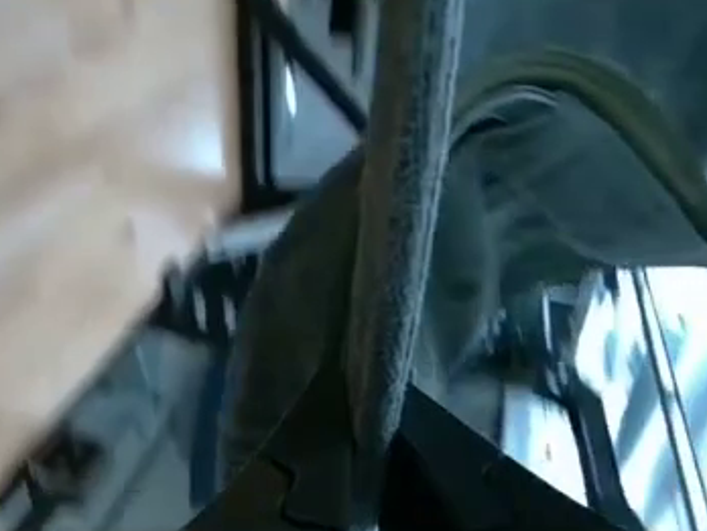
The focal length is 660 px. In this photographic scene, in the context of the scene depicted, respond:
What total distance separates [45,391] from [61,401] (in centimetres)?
2.6

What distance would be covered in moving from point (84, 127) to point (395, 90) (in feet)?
1.401

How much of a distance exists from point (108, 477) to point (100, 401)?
8.1 centimetres

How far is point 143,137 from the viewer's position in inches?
21.07

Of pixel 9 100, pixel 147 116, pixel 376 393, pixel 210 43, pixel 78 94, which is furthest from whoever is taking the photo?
pixel 210 43

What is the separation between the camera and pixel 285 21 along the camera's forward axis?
0.727 metres

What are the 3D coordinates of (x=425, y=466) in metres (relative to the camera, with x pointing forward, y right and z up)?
(0.073, 0.008, -0.022)

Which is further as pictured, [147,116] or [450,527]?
[147,116]

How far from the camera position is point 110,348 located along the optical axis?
0.534m

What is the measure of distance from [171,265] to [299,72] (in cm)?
31.2

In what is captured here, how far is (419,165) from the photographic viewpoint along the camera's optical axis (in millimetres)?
79

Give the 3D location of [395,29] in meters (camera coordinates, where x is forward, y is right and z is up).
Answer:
(0.075, 0.004, 0.027)

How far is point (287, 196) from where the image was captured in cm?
81.9

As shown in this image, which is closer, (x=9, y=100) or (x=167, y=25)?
(x=9, y=100)

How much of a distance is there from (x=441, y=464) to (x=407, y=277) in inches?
0.90

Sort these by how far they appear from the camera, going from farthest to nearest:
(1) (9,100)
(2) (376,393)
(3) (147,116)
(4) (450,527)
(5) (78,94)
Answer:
1. (3) (147,116)
2. (5) (78,94)
3. (1) (9,100)
4. (2) (376,393)
5. (4) (450,527)

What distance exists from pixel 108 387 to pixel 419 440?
503 millimetres

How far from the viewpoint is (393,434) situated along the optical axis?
84 millimetres

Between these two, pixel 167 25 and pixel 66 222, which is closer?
pixel 66 222

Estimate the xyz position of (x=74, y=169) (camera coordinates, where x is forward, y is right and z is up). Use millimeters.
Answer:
(445, -196, 67)

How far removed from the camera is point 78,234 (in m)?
0.462

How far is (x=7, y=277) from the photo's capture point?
38.8 cm

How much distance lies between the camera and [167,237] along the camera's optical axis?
613mm
